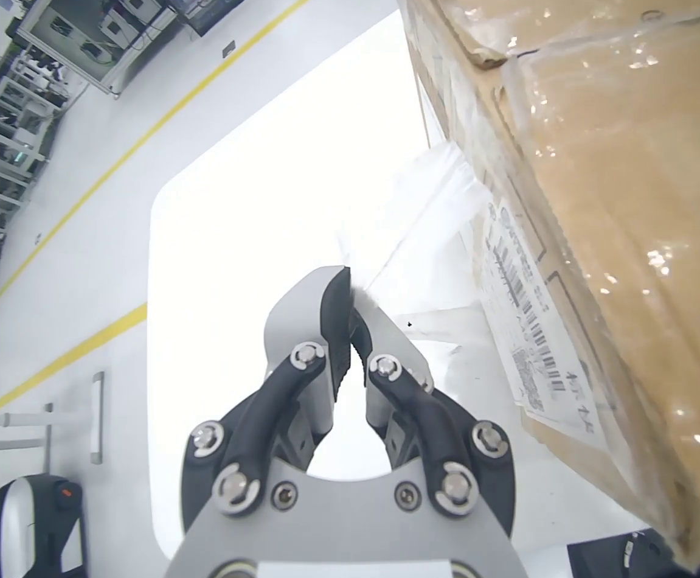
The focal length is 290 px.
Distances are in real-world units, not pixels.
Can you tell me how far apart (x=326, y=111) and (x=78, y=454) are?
7.001 ft

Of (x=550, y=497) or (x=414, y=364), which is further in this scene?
(x=550, y=497)

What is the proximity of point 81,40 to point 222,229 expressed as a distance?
3.616m

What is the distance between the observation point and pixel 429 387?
0.283 ft

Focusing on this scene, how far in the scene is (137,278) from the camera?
1630mm

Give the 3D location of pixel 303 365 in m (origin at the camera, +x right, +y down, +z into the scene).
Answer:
(-0.013, 0.022, 0.083)

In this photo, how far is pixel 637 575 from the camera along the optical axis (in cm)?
37.7

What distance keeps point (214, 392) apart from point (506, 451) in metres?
0.370

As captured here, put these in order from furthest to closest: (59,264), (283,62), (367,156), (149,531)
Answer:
(59,264)
(283,62)
(149,531)
(367,156)

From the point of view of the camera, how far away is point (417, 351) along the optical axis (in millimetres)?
98

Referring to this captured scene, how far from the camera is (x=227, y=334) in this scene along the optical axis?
374 mm

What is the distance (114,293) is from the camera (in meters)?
1.699

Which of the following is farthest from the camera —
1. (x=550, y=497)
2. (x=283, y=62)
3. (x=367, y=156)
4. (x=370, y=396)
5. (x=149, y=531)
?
(x=283, y=62)

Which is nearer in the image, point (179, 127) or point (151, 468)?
point (151, 468)

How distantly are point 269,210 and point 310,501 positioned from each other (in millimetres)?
383

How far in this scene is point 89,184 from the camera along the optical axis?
2370 mm

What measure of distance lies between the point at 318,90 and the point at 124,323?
173.9 centimetres

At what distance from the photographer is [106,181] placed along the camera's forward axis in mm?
2222

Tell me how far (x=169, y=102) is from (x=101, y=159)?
0.919 meters

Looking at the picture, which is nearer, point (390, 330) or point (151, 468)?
point (390, 330)

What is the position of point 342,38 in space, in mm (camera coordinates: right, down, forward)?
(-40, -1241, 1394)

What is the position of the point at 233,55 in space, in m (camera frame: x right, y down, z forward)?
(-0.767, -1.534, 1.836)

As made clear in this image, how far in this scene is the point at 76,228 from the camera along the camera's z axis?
225.6cm
